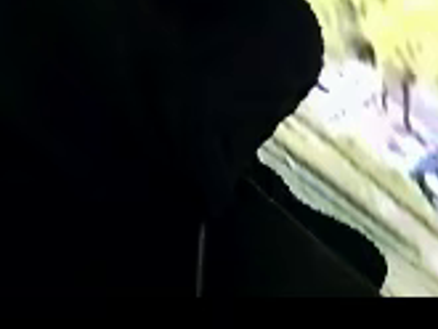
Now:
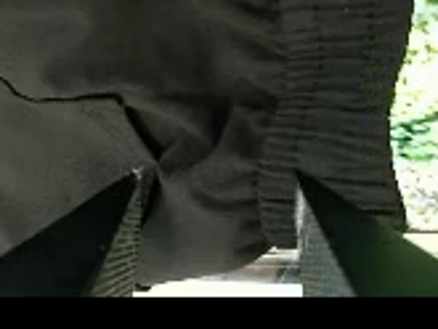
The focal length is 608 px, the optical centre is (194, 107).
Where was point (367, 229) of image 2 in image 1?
on the gripper
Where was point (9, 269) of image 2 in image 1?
on the gripper
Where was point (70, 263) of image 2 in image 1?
on the gripper
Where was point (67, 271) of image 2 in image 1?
on the gripper
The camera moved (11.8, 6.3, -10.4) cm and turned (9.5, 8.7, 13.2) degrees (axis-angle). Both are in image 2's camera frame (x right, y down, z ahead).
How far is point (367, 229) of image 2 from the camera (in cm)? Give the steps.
Same point in image 1: it moves with the camera, so can't triangulate
Estimated depth ≈ 12.8 cm
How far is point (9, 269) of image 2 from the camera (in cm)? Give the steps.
Same point in image 1: it moves with the camera, so can't triangulate
Estimated depth ≈ 10.7 cm
